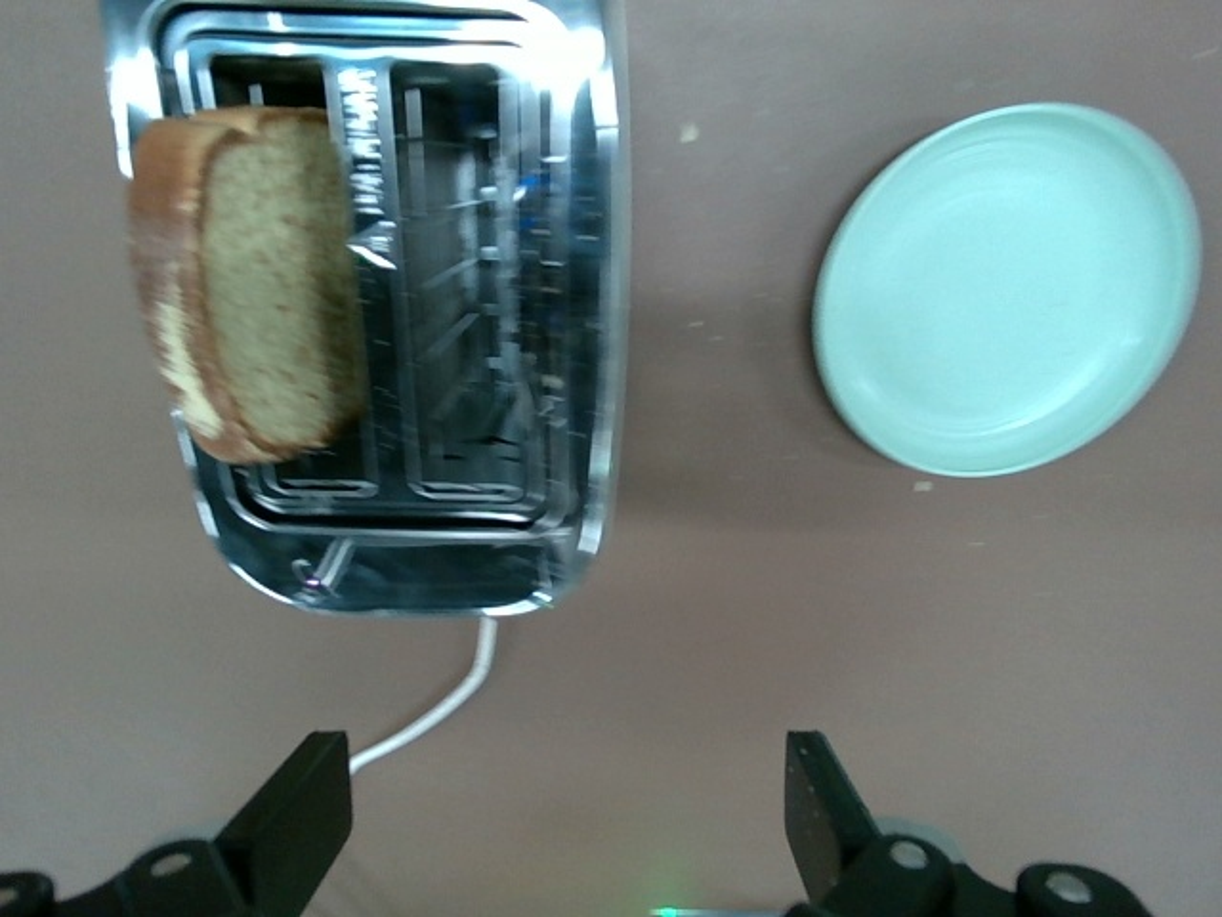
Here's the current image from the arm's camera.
1. I'd like the distance from the camera to the slice. Tell me briefly.
About 20.4 centimetres from the camera.
2. What's the real length of the slice, longest dimension? Tell me briefly.
I'd guess 10.0 centimetres.
3. Estimate the distance that separates the slice @ (x=239, y=214) and the plate @ (x=1012, y=276). Tell me briefly.
38.7 centimetres or so.
